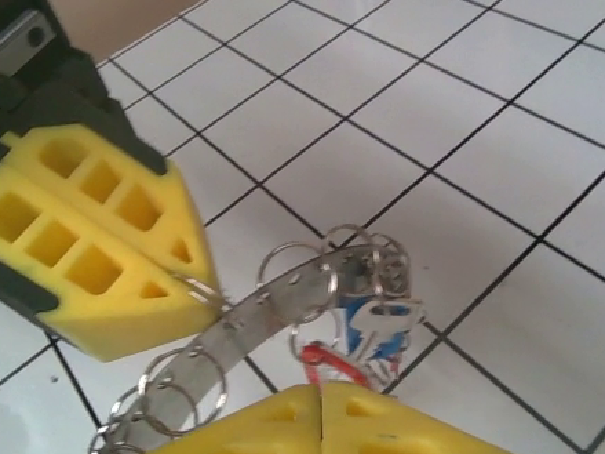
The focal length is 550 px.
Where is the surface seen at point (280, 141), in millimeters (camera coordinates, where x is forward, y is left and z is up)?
(486, 20, 76)

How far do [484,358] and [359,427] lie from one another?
0.28 metres

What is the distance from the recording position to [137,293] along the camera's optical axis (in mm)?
131

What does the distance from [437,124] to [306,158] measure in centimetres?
11.4

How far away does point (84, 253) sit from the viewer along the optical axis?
13.1 cm

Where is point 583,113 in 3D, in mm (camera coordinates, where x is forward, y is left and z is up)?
(430, -226, 91)

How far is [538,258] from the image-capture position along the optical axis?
1.193ft

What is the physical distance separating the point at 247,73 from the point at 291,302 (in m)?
0.45

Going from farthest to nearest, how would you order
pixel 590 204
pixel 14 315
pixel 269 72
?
1. pixel 269 72
2. pixel 14 315
3. pixel 590 204

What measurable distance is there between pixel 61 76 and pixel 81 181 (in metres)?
0.06

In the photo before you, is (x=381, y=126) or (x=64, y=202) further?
(x=381, y=126)

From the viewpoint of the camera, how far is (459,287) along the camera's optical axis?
36.3 cm

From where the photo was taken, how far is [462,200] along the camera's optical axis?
0.41 meters

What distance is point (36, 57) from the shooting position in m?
0.17

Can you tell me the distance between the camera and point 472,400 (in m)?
0.32

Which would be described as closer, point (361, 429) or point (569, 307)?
point (361, 429)

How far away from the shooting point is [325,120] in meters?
0.49

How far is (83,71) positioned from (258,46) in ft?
1.41

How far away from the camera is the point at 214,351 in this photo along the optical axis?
14.5 centimetres

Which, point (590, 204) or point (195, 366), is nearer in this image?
point (195, 366)

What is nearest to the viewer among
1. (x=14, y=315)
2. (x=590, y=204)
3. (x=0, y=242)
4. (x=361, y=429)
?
(x=361, y=429)

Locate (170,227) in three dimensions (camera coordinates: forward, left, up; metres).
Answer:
(0.138, 0.033, 0.000)
